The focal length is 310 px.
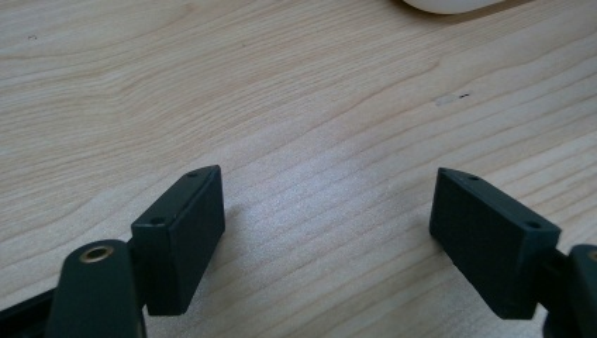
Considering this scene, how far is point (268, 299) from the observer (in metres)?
0.094

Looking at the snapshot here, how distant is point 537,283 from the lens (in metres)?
0.055

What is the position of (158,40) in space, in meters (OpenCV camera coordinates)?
(-0.069, -0.064, 0.150)

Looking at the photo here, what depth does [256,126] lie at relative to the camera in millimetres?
126

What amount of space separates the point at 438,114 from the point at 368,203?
53 millimetres

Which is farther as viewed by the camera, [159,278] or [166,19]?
[166,19]

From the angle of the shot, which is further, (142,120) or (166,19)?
(166,19)

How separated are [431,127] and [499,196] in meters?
0.066

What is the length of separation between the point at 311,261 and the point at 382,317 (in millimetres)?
27

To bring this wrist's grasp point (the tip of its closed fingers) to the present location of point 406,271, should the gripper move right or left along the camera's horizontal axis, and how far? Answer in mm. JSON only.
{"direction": "right", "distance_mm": 25}

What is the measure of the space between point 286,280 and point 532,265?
0.065m

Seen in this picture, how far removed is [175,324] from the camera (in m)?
0.090

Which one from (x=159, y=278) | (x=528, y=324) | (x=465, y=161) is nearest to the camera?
(x=159, y=278)

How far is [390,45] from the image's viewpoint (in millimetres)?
149

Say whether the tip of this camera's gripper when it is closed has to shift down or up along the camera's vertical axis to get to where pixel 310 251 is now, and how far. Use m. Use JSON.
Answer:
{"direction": "down", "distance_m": 0.021}

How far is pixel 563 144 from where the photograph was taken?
12.1 cm

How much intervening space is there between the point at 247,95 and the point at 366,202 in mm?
69

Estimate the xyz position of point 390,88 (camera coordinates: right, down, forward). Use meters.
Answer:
(0.042, -0.036, 0.135)

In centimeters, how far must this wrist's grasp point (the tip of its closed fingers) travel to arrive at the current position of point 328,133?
2.4

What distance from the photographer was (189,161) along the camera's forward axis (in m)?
0.117

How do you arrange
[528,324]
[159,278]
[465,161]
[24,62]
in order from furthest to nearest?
[24,62], [465,161], [528,324], [159,278]

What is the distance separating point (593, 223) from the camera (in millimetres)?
106

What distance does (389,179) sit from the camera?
11.4 centimetres

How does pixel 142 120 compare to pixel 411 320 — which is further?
pixel 142 120

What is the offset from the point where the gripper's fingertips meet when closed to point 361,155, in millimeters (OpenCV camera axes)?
(14, -12, 6)

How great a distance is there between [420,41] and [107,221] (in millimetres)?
157

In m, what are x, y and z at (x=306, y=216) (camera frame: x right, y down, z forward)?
(0.003, 0.017, 0.107)
